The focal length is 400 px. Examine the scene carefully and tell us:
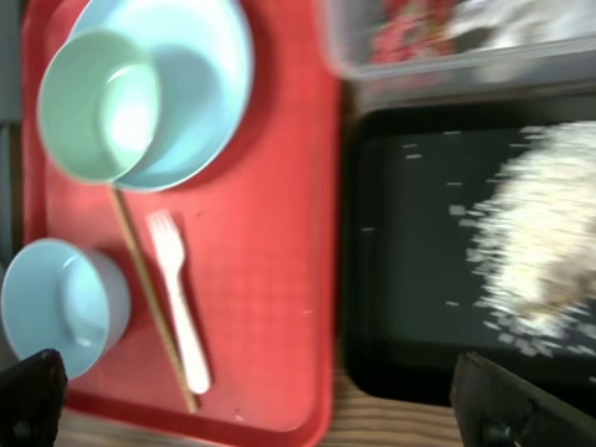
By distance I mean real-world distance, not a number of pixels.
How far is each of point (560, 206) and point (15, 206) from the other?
459mm

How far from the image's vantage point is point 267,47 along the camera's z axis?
314mm

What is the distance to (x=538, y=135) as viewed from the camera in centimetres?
27.2

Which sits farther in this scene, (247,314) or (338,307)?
(247,314)

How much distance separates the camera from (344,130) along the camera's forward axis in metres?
0.298

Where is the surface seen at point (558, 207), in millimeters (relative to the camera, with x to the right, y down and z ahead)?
(163, -10, 269)

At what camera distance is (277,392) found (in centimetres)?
32.3

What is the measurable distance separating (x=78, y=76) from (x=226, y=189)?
0.520 ft

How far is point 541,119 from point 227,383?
0.974 feet

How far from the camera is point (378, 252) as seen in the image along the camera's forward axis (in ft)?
0.983

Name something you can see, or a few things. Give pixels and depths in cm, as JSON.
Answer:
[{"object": "black tray", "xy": [410, 248], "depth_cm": 29.5}]

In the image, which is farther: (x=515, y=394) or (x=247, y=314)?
(x=247, y=314)

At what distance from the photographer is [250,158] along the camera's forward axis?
320 millimetres

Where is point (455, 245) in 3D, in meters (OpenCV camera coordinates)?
(0.107, 0.015, 0.287)

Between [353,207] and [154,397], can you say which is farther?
[154,397]

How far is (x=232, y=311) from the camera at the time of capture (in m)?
0.329

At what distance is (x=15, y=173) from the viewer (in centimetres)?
37.6

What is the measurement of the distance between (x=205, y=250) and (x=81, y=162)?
5.15 inches
